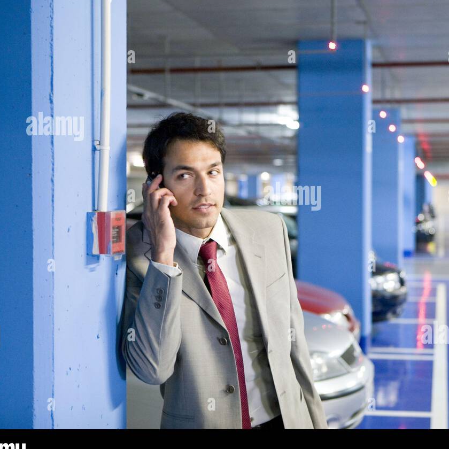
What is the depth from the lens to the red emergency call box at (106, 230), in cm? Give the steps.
Edge pixels: (106, 211), (106, 255)
Actual size across the line of sight ≈ 12.2 cm
Size in pixels = 255 - 211 = 44 px
Focal length ≈ 640 px
Distance = focal length * actual size / size in pixels = 640 * 12.2 / 44 = 177.5 cm
